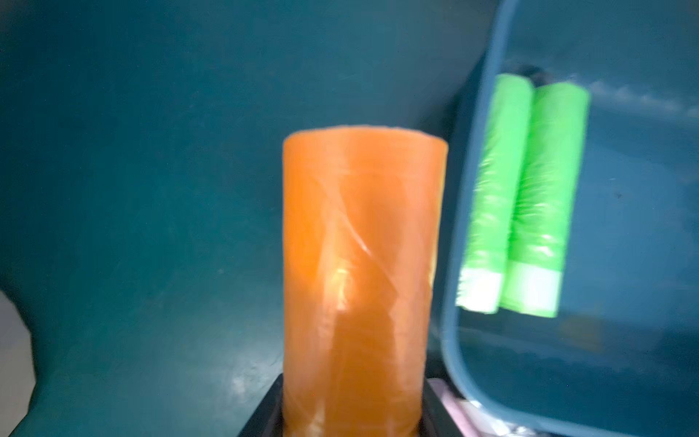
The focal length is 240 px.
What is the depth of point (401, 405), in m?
0.063
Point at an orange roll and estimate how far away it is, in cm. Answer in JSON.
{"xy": [362, 175], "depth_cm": 5.5}
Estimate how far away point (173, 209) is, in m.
0.195
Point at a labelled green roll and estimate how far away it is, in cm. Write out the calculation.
Position in the image: (484, 261)
Edge pixels: (475, 311), (516, 76)
Apparent span = sqrt((516 - 475)^2 + (311 - 76)^2) = 239 px
Actual span: about 14.8 cm
Distance = focal length * actual span / apparent span = 240 * 14.8 / 239 = 14.9 cm
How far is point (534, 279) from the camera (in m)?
0.162
